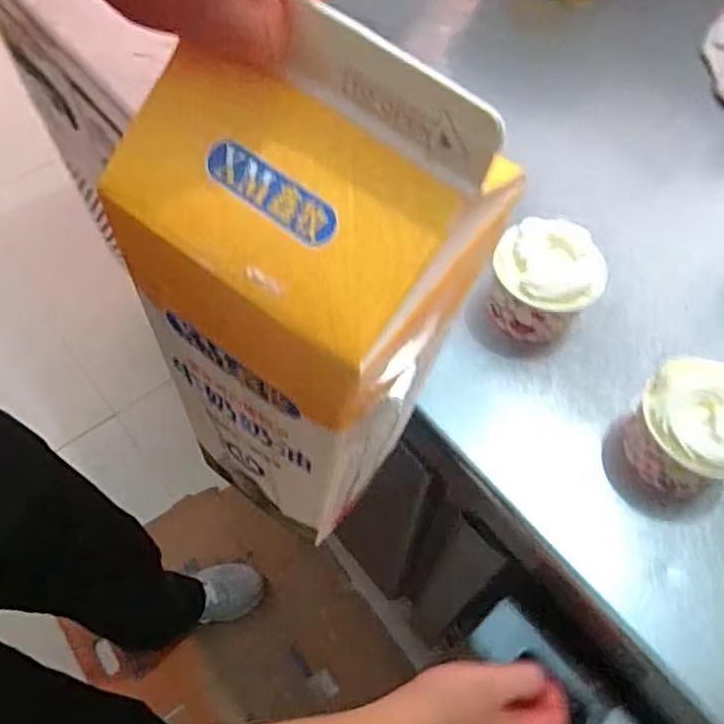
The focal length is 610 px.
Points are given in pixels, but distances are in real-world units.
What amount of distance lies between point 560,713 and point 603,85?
758 millimetres

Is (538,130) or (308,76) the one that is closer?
(308,76)

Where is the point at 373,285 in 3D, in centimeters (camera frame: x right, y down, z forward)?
(0.2, -1.5, 12.0)

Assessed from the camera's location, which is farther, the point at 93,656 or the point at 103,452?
the point at 103,452

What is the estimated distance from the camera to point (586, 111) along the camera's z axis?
33.31 inches

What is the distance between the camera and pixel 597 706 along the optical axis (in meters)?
0.40

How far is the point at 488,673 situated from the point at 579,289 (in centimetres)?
26.5

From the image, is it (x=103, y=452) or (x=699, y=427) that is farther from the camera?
(x=103, y=452)

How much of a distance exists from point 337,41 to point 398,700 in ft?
1.19

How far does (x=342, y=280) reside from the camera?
12.1 cm

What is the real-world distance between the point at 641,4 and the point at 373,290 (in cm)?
83.8

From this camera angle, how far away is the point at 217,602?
3.604 ft

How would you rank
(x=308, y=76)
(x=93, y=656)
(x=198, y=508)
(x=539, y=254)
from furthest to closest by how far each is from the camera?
(x=198, y=508) → (x=93, y=656) → (x=539, y=254) → (x=308, y=76)

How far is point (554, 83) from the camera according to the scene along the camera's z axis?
2.835 ft

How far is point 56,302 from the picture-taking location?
1.54 m

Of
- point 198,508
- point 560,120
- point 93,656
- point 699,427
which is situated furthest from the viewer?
point 198,508

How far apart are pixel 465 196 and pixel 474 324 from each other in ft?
1.29

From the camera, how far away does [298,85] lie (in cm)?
12.4

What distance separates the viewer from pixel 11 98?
86.20 inches

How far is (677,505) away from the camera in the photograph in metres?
0.41

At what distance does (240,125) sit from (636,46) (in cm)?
82.5

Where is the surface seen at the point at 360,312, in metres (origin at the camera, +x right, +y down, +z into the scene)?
(0.000, -0.010, 0.120)

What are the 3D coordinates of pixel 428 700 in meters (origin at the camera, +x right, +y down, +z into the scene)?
(0.040, 0.205, 0.360)
